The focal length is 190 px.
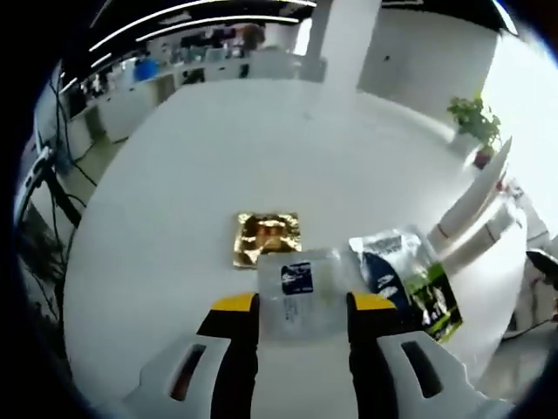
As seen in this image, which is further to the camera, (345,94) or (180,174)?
(345,94)

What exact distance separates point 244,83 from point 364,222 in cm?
73.9

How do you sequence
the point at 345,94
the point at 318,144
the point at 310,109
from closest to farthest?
the point at 318,144 < the point at 310,109 < the point at 345,94

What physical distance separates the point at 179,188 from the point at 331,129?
0.320m

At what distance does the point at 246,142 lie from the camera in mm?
282

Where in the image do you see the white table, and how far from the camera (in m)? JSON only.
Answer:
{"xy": [174, 192], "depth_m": 0.194}

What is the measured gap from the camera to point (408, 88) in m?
1.814

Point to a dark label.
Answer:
(301, 289)

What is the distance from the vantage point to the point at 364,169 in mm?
284

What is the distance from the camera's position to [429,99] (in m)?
1.649

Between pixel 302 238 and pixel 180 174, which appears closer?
pixel 302 238

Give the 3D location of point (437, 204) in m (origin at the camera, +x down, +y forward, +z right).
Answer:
(-0.019, 0.269, 0.260)

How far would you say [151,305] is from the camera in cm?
11.0

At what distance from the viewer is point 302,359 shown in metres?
0.112

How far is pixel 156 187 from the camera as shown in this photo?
0.637 ft

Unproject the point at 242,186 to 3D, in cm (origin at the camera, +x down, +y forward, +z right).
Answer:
(-3.5, 21.7, -6.5)

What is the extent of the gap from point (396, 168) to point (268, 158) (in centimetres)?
23.9

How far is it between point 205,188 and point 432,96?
2851 millimetres

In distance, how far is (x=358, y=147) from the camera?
1.091 ft
